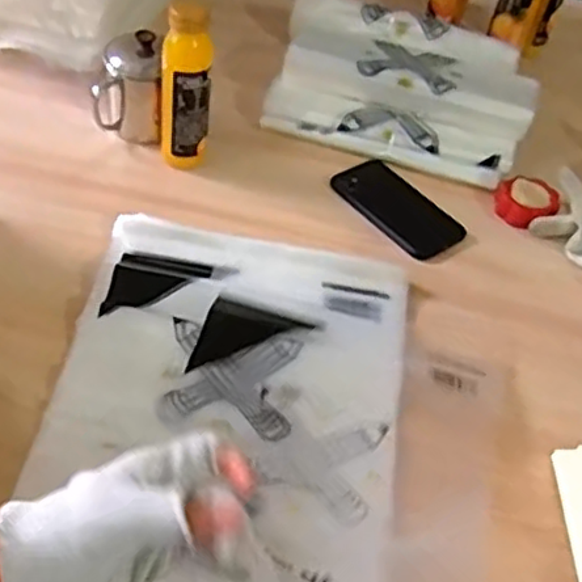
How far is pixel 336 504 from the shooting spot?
579 mm

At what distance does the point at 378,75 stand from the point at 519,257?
0.846ft

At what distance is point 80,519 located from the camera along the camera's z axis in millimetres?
369

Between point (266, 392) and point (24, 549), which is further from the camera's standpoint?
point (266, 392)

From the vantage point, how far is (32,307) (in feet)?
2.270

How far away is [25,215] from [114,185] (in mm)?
108

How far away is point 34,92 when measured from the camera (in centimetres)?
91.0

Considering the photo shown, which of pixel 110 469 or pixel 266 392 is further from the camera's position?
pixel 266 392

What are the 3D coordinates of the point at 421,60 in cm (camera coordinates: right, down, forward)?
(14.8, -26.3, 92.0)

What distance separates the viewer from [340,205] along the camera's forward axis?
842mm

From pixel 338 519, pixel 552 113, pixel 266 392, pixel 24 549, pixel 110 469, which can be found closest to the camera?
pixel 24 549

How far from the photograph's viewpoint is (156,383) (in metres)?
0.637

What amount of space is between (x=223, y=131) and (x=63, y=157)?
0.600 feet

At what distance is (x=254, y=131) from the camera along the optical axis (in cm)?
89.3

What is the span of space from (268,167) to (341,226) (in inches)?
4.58

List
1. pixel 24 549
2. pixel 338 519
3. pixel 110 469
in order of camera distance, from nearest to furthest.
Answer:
pixel 24 549
pixel 110 469
pixel 338 519

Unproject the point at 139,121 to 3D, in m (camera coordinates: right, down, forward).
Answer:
(-0.173, -0.193, 0.875)

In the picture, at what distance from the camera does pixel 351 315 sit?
28.32 inches

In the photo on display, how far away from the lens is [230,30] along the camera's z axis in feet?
3.444

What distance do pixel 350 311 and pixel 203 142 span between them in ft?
0.901

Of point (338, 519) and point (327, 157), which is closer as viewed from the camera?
point (338, 519)

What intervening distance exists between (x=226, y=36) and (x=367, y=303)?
0.488 meters

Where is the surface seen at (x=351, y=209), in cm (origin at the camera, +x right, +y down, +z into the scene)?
(6.4, -8.7, 83.8)
